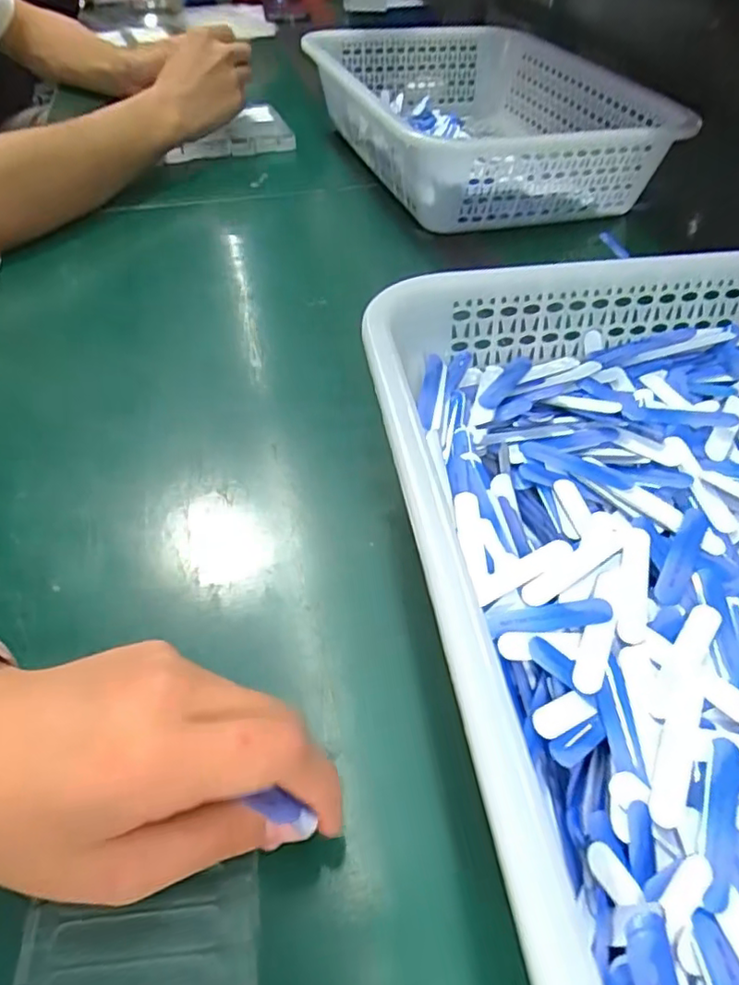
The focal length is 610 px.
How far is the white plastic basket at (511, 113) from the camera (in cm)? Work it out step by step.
Edges: (333, 123), (702, 123)
True size ~ 37.6 cm
Size in the image = 702 - 333 = 369 px
Distance from the camera = focal length * true size / size in the image = 610 * 37.6 / 369 = 62.2 cm
